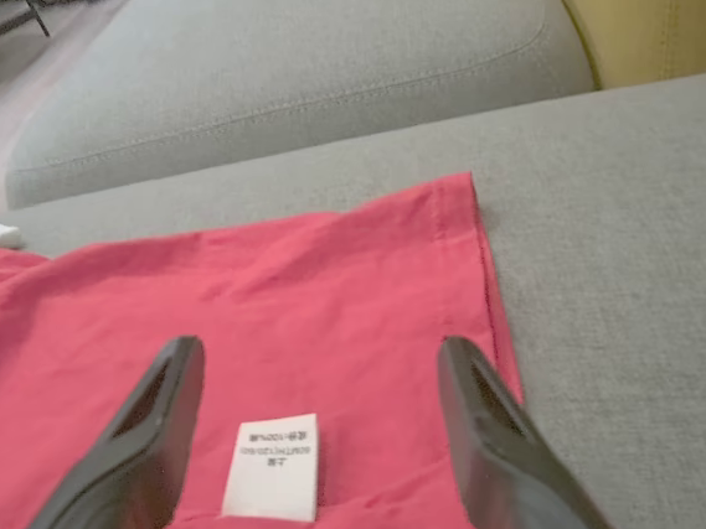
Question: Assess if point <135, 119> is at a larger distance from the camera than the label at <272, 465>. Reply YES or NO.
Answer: YES

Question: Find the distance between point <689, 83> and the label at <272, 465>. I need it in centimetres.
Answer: 29.4 cm

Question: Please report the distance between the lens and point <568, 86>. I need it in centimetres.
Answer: 50.0 cm

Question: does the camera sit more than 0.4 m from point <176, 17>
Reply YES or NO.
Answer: YES

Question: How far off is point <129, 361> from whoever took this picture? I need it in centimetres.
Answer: 22.6 cm

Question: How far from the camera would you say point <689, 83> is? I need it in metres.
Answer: 0.333 m

